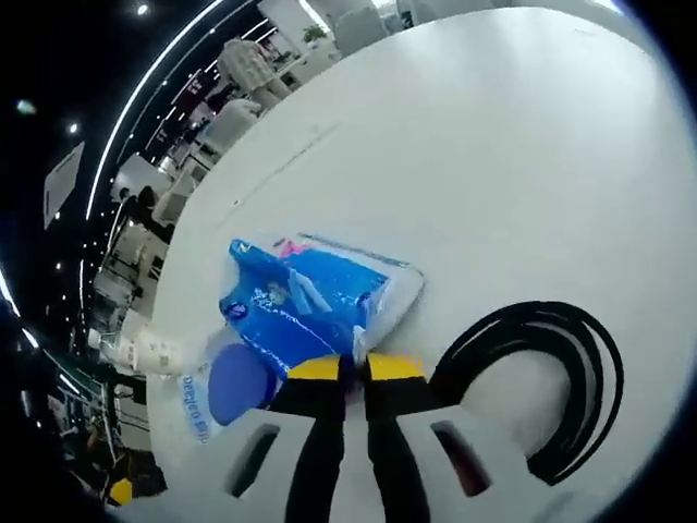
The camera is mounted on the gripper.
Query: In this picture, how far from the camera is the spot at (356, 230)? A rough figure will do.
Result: Around 187 mm
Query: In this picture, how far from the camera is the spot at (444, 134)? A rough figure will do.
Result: Around 185 mm
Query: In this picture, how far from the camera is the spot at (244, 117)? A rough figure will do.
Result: Around 1650 mm
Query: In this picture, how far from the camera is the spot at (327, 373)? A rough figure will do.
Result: Around 90 mm
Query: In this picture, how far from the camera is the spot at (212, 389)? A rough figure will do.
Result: Around 179 mm
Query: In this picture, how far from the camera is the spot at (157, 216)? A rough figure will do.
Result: Around 1820 mm
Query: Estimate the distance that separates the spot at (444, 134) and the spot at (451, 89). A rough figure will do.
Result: Around 105 mm
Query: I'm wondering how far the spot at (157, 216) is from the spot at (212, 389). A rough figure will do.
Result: Around 2653 mm
